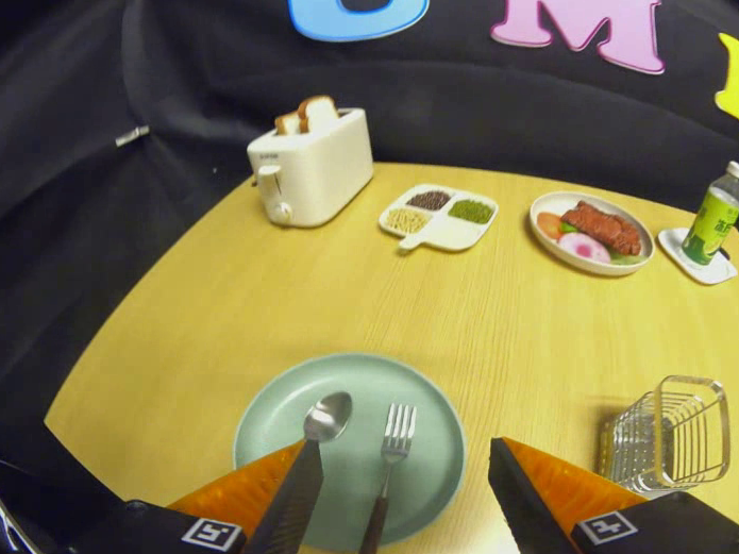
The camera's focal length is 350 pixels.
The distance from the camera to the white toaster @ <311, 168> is 48 cm.
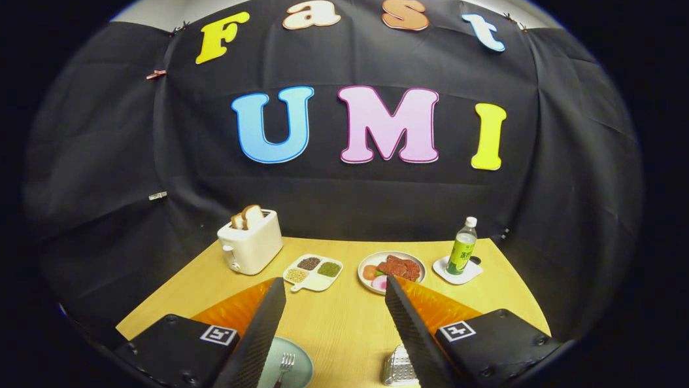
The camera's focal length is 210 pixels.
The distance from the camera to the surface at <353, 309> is 46 cm.
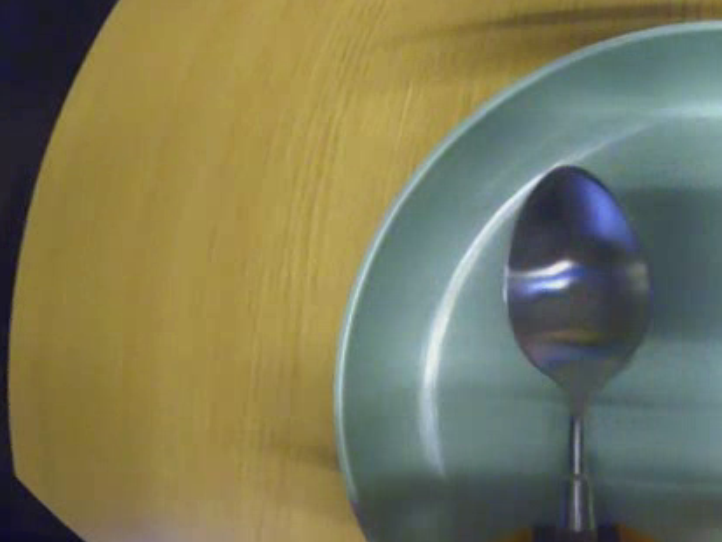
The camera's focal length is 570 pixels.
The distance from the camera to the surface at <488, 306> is 15 cm.
